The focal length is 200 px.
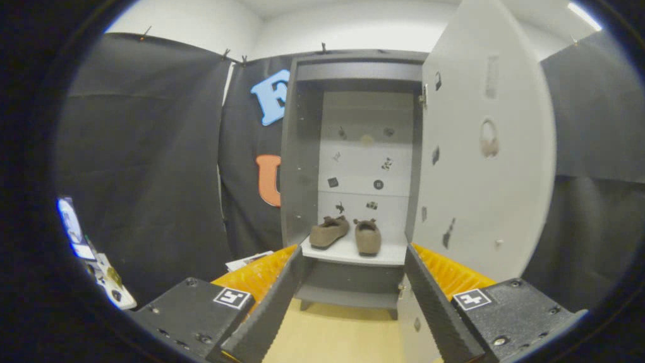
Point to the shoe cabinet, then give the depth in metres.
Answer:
(303, 147), 0.623 metres

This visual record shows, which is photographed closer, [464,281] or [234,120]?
[464,281]

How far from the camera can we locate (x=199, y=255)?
940 mm

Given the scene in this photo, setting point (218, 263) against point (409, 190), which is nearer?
point (409, 190)

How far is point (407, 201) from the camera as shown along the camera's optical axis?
2.281 ft

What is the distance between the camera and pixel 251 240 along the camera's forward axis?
1.11 meters

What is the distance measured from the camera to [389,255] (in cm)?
53.1

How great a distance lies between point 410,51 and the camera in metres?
0.79

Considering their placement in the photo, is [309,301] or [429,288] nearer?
[429,288]

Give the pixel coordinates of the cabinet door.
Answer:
(486, 147)

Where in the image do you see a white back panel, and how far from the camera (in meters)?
[362,159], 0.726 meters

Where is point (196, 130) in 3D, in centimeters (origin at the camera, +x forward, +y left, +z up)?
(90.4, 68.8, 28.9)

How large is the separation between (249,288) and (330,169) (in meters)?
0.69

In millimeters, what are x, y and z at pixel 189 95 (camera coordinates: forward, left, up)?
(797, 729, 486)

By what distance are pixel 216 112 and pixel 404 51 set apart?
111.4 centimetres

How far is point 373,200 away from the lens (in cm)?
73.1

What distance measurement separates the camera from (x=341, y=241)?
2.131ft

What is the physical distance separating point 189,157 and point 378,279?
1.09m

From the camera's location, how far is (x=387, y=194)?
2.343ft

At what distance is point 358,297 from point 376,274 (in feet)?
0.55

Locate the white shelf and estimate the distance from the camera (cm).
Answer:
(347, 252), 57.0 cm
